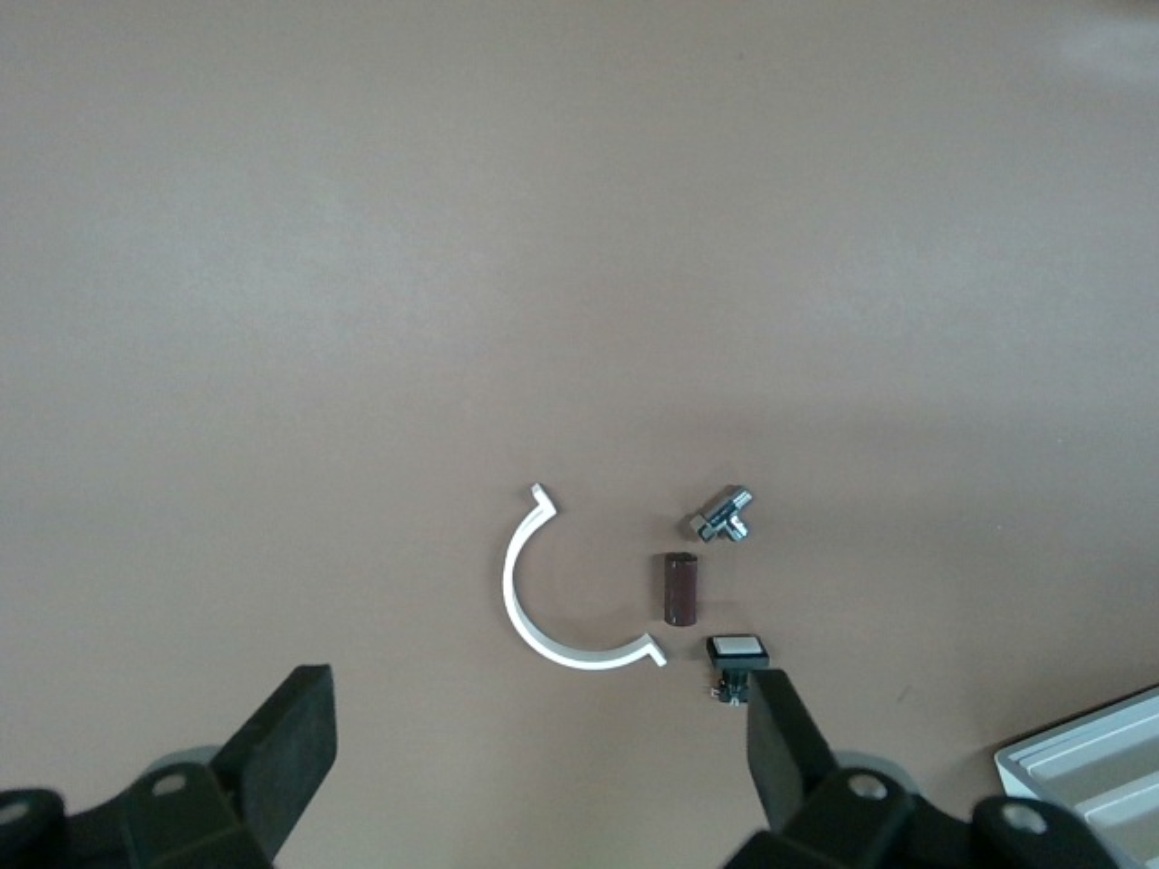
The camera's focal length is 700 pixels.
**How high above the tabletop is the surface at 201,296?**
About 0 millimeters

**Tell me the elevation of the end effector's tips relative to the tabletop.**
About 460 millimeters

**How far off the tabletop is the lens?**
About 614 millimeters

